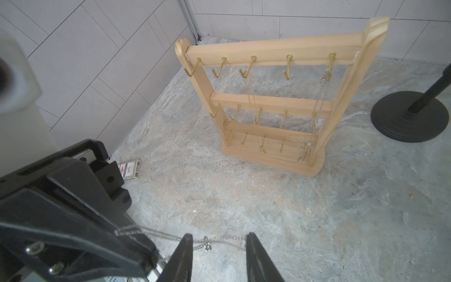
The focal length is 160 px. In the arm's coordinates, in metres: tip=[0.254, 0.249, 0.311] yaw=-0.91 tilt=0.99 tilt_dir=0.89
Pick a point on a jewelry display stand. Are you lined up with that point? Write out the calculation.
Jewelry display stand: at (268, 102)
Spot straight below the gripper: (264, 240)
Gap right in the image ≈ 0.048 m
Gap up in the image ≈ 0.187 m
Image right, in the arm's axes = (cos(yaw), sin(yaw)) = (cos(-0.91), sin(-0.91)) = (0.614, -0.790)
Image up, in the arm's axes = (-sin(yaw), cos(yaw)) = (0.790, 0.614)
Move = gap right × image right + gap up × image up = 0.048 × (0.614, -0.790) + 0.187 × (0.790, 0.614) = (0.177, 0.077) m
Target = tip + move = (0.254, 0.249) + (0.177, 0.077) = (0.431, 0.326) m
Length of the move = √(0.177² + 0.077²) = 0.193 m
Lined up (within 0.02 m)? 0.193 ≥ 0.02, so no
